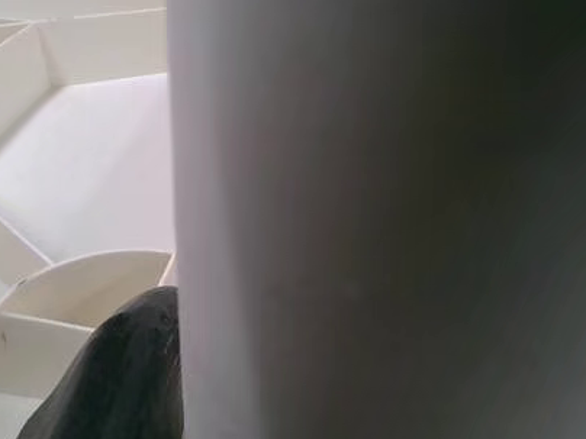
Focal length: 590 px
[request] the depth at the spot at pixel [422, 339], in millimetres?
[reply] Around 51 millimetres.
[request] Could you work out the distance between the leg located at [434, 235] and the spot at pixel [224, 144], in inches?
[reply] Around 0.8 inches.
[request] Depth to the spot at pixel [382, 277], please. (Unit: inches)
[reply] Around 1.9 inches.
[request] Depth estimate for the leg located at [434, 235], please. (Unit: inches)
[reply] Around 1.9 inches.
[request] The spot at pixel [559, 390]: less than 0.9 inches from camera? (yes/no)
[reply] No.
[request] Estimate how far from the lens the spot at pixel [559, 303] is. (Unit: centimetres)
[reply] Around 5.0 centimetres.
